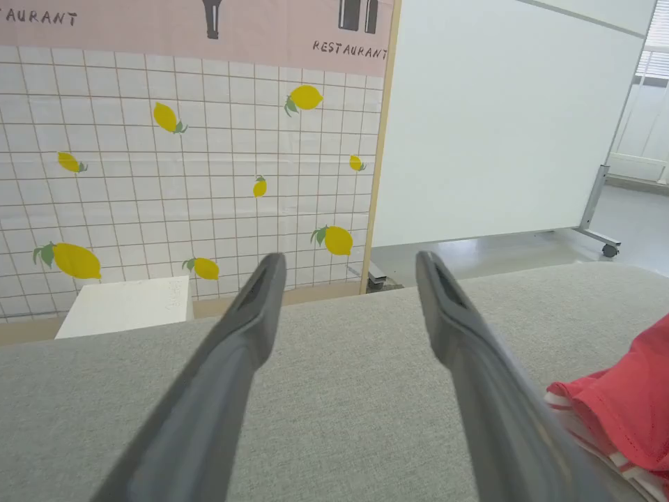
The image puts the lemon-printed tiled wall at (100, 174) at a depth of 66.9 cm.
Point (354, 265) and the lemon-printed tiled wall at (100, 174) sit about 63.6 cm from each other.
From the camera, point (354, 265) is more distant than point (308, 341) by 65.0 cm.
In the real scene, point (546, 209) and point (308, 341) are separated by 144.2 cm, point to point.
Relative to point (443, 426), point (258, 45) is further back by 41.5 cm.
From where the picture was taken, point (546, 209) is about 141.2 cm away.
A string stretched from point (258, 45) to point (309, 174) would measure 28.8 cm.
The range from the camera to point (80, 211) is 68.5 cm.
